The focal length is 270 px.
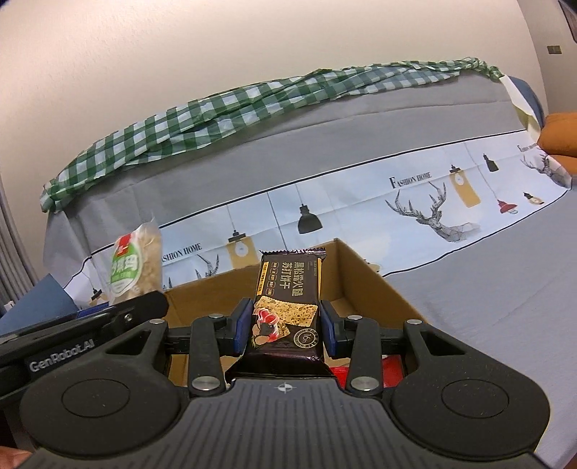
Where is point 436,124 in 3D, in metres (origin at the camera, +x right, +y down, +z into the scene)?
(0.431, -0.339, 0.634)

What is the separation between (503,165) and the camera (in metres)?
0.618

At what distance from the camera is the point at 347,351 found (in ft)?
0.301

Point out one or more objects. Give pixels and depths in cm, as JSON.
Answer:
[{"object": "dark soda cracker packet", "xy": [289, 299], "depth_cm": 13.3}]

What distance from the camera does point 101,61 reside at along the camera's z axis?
563 mm

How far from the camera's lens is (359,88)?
0.603 m

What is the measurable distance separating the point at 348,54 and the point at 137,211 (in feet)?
2.489

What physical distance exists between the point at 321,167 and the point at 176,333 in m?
0.579

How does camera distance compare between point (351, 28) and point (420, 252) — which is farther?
point (351, 28)

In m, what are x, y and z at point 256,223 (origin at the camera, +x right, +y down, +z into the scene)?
(-0.065, -0.044, 0.603)

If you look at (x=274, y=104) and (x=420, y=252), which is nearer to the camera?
(x=420, y=252)

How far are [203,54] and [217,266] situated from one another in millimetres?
616

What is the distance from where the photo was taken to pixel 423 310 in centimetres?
36.7

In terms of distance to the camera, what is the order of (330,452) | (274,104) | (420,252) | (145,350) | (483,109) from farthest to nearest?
(483,109) → (274,104) → (420,252) → (145,350) → (330,452)

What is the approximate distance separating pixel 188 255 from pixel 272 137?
1.104 ft

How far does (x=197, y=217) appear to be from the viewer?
0.594 m

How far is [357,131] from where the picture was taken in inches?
24.24

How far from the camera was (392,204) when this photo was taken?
24.06 inches
